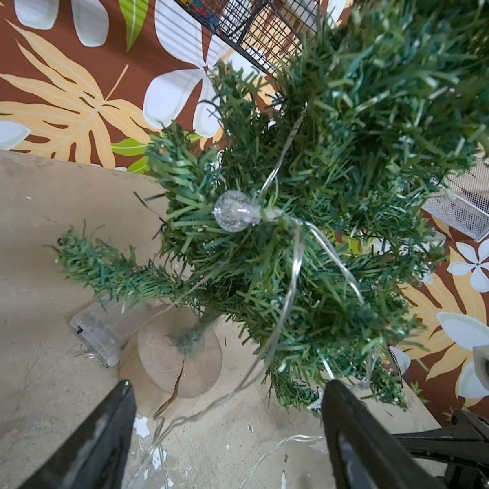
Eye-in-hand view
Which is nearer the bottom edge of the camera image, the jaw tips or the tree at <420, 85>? The jaw tips
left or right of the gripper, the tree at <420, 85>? Right
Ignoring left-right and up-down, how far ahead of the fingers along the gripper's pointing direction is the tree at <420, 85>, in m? 0.059 m
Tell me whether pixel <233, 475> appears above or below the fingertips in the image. Below
